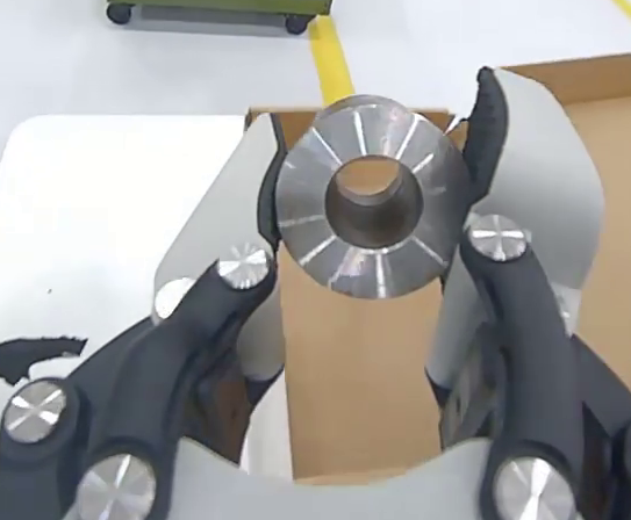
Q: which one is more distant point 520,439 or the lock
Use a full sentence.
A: I don't see the lock anywhere in the frame.
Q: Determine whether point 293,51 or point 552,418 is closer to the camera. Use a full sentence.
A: Weighing point 293,51 against point 552,418 for camera distance, the nearer is point 552,418.
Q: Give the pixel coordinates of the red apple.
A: I don't see any red apple in this image.
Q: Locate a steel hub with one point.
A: 322,229
